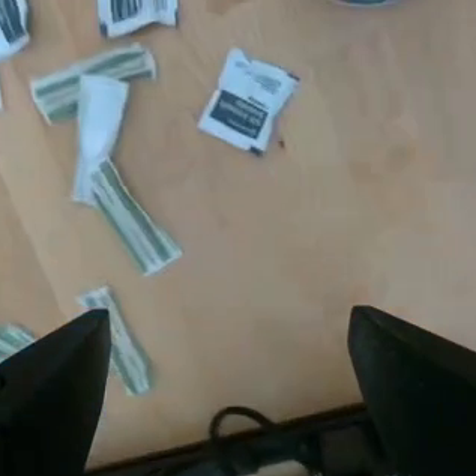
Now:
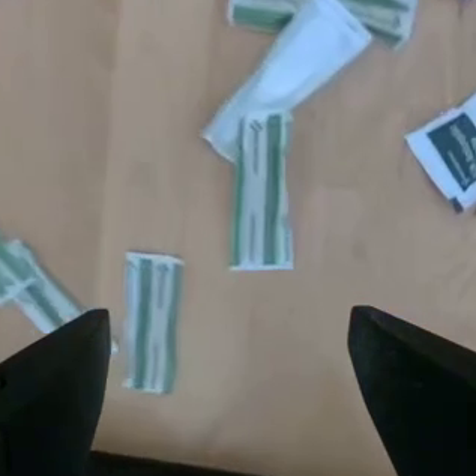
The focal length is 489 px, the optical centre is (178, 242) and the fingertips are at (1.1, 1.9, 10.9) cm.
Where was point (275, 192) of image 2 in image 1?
[135, 209]
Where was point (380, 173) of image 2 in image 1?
[196, 158]
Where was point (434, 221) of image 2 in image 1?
[252, 169]
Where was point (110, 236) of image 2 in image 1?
[59, 292]
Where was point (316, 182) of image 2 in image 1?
[159, 188]
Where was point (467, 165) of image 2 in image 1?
[247, 121]
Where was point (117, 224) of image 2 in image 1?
[59, 282]
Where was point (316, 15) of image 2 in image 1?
[88, 91]
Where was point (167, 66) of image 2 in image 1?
[31, 170]
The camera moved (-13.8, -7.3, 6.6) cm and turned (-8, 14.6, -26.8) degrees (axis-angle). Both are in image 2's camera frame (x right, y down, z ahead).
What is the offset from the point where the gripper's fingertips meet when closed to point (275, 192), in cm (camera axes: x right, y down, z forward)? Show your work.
Same point in image 1: (135, 209)
Lens distortion: small
With the camera's turn undone = (135, 209) rotated by (8, -14.6, 26.8) degrees = (44, 91)
Disparity in x = 44 - 275 = -231 px
Pixels from centre = 44 - 178 = -134 px
Depth = (focal length * move right - pixels from centre * move ahead) / disparity = (489 * (-13.8) - (-134) * 6.6) / (-231) = (-6748.2 - (-884.4)) / (-231) = -5863.8 / (-231) = 25.4 cm
Right of the camera = (x - centre x) * depth / focal length = (275 - 178) * 25.4 / 489 = 5.0 cm
Down from the camera = (y - centre y) * depth / focal length = (192 - 242) * 25.4 / 489 = -2.6 cm
From the fingertips = (right, down, depth) - fingertips = (5.0, -2.6, 25.4) - (1.1, 1.9, 10.9) = (3.9, -4.5, 14.5) cm
Between the fingers? no
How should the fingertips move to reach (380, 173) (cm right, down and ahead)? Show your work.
Same point in image 1: (196, 158)
Lens distortion: small
With the camera's turn undone = (196, 158) rotated by (8, -14.6, 26.8) degrees = (127, 75)
Disparity in x = 127 - 380 = -253 px
Pixels from centre = 127 - 178 = -51 px
Depth = (focal length * move right - pixels from centre * move ahead) / disparity = (489 * (-13.8) - (-51) * 6.6) / (-253) = (-6748.2 - (-336.6)) / (-253) = -6411.6 / (-253) = 25.3 cm
Right of the camera = (x - centre x) * depth / focal length = (380 - 178) * 25.3 / 489 = 10.5 cm
Down from the camera = (y - centre y) * depth / focal length = (173 - 242) * 25.3 / 489 = -3.6 cm
From the fingertips = (right, down, depth) - fingertips = (10.5, -3.6, 25.3) - (1.1, 1.9, 10.9) = (9.4, -5.5, 14.4) cm
Between the fingers? no
